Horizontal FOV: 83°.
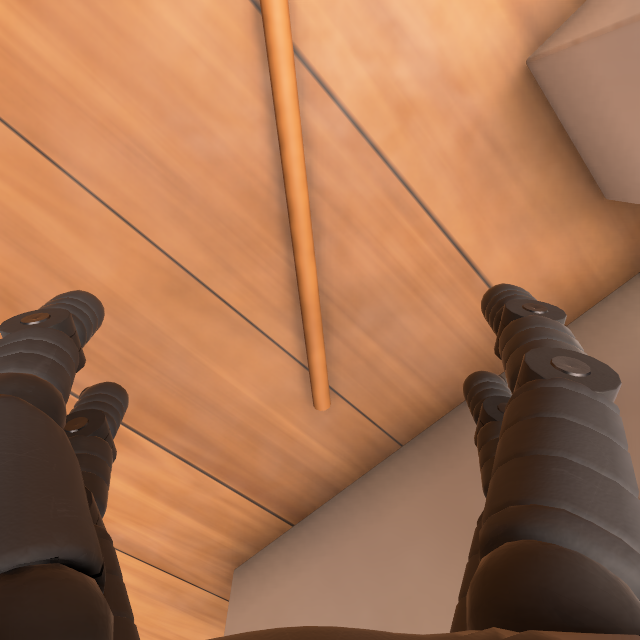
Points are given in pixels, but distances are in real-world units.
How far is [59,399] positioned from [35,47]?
17.7cm

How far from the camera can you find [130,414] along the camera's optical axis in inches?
9.73

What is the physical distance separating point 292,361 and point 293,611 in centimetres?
17.3

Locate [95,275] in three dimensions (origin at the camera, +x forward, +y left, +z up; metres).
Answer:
(0.205, 0.128, 0.025)

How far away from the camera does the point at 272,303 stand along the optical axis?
0.716ft

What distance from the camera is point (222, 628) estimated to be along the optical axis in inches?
14.38

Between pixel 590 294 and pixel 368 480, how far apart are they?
19.8 cm

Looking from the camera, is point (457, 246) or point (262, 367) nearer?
point (457, 246)

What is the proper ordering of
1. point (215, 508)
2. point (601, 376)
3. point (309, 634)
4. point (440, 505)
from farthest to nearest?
point (215, 508), point (440, 505), point (601, 376), point (309, 634)

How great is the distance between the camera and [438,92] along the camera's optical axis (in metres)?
0.176

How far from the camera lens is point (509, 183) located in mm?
196

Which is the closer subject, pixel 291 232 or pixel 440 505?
pixel 291 232

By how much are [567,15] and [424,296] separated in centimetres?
14.6

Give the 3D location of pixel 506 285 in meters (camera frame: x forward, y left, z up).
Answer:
(0.125, -0.065, 0.012)

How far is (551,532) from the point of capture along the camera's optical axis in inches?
1.70

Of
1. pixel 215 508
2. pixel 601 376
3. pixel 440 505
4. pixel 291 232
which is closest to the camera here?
pixel 601 376

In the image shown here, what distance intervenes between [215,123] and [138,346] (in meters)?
0.138

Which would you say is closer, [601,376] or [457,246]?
[601,376]

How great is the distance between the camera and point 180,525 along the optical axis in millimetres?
297

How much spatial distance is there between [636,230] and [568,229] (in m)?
0.042

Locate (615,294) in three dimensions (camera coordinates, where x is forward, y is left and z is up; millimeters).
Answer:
(223, -183, 16)

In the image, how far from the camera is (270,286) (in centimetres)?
21.4

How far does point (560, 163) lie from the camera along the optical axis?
193mm
